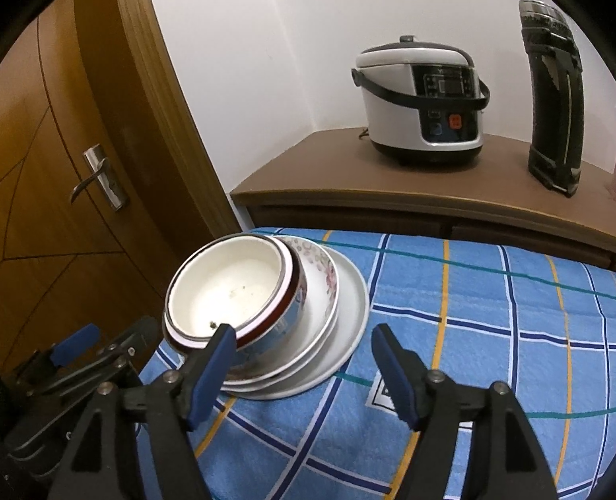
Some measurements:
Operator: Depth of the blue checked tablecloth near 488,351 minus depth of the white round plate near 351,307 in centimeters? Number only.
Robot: -7.6
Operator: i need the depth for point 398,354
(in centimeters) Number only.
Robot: 8.7
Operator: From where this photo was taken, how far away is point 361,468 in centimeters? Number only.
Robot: 11.7
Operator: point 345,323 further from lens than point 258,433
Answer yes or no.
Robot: Yes
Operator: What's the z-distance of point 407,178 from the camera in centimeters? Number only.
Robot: 32.2
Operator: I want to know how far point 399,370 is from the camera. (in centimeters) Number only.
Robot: 7.9
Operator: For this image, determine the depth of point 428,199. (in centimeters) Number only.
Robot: 28.2
